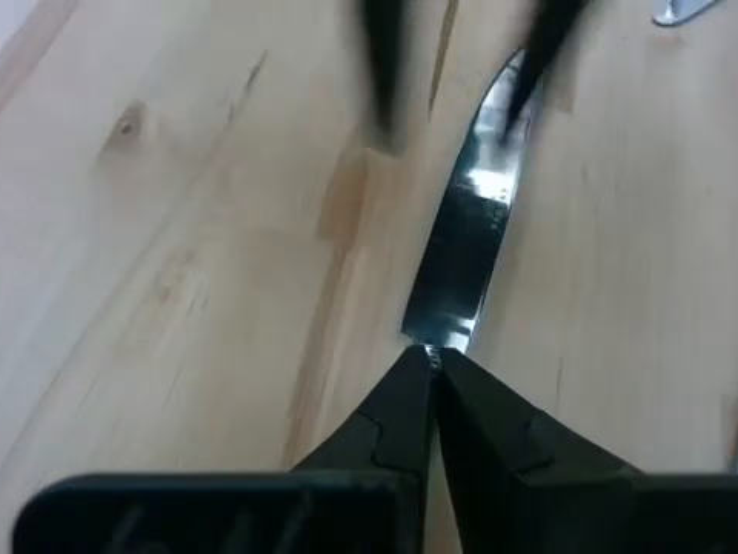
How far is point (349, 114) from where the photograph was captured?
0.15m

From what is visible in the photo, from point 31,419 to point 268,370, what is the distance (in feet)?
0.17

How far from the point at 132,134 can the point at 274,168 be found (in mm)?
42

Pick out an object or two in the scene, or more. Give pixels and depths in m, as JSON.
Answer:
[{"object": "slim silver-bladed knife", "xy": [468, 246], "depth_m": 0.132}]

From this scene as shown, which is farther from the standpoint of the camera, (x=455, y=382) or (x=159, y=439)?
(x=159, y=439)

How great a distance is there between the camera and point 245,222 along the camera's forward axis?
13.4cm

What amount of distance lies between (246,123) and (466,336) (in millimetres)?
87

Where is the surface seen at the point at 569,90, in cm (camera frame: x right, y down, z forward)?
(6.4, -6.0, 15.7)

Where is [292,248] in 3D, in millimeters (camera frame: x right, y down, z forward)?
(-20, -7, 132)

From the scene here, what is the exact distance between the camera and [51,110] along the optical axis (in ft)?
0.48

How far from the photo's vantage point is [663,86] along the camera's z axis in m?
0.16

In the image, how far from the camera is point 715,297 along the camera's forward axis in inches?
5.18

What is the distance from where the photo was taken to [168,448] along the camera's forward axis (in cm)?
11.2

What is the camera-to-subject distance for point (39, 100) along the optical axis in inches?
5.77

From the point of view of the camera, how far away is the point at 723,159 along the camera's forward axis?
5.88 inches

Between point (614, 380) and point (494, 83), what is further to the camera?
point (494, 83)

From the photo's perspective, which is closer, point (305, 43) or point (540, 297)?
point (540, 297)
